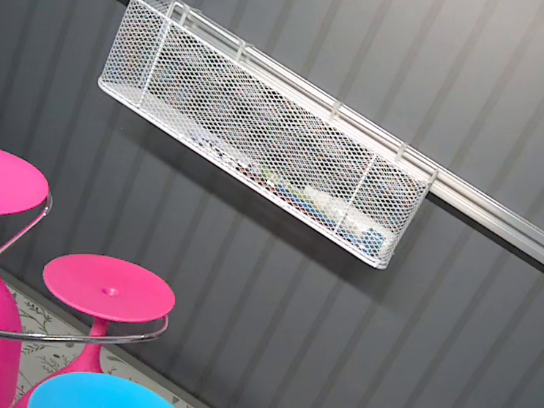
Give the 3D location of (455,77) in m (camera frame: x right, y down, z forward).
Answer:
(0.229, -0.146, 0.592)

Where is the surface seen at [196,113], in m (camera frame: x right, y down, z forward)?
(-0.081, -0.094, 0.599)

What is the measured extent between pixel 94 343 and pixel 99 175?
1.641 feet

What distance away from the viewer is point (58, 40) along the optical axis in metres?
0.79

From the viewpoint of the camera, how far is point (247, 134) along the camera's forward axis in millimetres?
588

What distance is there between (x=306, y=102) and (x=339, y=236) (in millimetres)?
169

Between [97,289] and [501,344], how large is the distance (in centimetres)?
52.1

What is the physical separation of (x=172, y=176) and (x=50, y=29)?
26.0cm

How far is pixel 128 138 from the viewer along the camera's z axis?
0.77m

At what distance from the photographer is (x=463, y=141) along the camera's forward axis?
59.9 centimetres

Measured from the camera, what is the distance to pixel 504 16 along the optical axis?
0.56 m

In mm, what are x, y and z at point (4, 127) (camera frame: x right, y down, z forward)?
(-395, -104, 844)

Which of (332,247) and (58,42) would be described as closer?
(332,247)

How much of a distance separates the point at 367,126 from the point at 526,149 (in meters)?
0.20

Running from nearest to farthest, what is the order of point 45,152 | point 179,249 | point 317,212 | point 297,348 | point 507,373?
point 317,212 → point 507,373 → point 297,348 → point 179,249 → point 45,152

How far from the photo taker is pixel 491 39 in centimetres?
57.0

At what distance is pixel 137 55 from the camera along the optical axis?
0.60 m

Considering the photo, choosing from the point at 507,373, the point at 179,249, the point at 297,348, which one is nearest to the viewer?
the point at 507,373

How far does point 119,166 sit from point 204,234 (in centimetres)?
15.8

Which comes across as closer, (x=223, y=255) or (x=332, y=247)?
(x=332, y=247)

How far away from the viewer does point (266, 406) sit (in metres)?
0.75

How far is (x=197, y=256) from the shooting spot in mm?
759

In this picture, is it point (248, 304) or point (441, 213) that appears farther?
point (248, 304)
